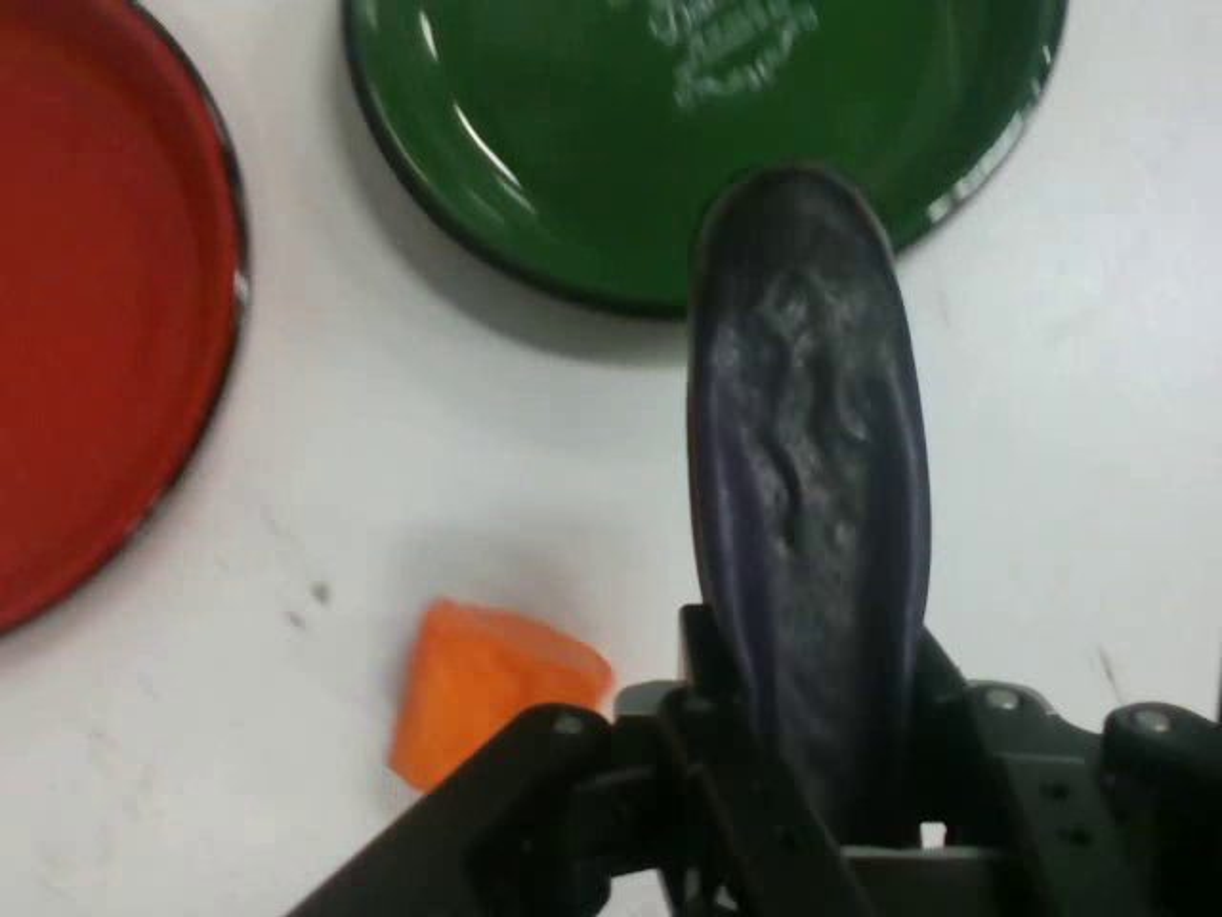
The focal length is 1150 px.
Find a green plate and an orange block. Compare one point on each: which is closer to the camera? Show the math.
Green plate: pixel (575, 136), depth ≈ 37.1 cm
Orange block: pixel (489, 686), depth ≈ 30.5 cm
Depths: 30.5 < 37.1
Answer: orange block
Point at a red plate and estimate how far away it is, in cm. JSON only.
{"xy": [88, 304], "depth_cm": 37.9}
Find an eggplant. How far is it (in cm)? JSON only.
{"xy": [810, 497], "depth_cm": 15.4}
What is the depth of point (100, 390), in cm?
37.5
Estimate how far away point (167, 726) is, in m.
0.363
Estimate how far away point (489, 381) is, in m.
0.368
